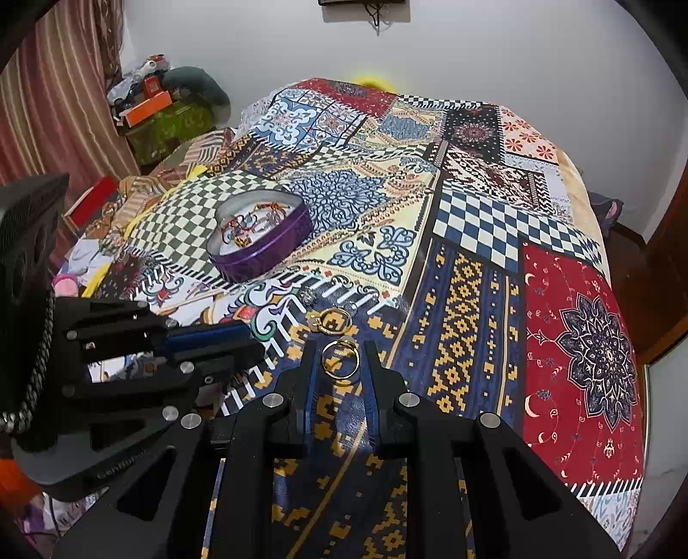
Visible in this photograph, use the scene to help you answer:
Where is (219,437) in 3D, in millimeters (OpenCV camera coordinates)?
(-34, 45, 62)

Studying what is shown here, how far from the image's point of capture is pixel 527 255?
0.191 m

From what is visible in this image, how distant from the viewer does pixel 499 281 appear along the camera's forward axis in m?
0.176

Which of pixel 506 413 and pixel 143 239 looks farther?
pixel 143 239

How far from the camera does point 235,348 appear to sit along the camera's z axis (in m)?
0.130

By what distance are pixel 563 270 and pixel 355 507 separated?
0.244 meters

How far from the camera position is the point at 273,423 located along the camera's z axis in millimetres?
70

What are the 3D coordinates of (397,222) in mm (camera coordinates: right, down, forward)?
(47, -48, 197)

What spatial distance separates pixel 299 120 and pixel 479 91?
1034 millimetres

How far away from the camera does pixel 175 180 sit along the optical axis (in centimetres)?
80.7

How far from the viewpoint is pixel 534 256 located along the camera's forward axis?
19.0cm

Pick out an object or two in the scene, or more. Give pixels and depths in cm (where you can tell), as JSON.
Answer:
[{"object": "ring", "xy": [341, 360]}, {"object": "bedspread", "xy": [473, 241], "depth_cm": 19.3}]

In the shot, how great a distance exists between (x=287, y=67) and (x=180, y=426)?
5.160 feet

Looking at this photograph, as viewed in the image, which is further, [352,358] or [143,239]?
[143,239]

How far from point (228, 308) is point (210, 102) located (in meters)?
1.721

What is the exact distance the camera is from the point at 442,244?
18.9 cm

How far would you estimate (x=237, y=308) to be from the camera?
6.61 inches

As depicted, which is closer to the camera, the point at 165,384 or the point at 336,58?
the point at 165,384
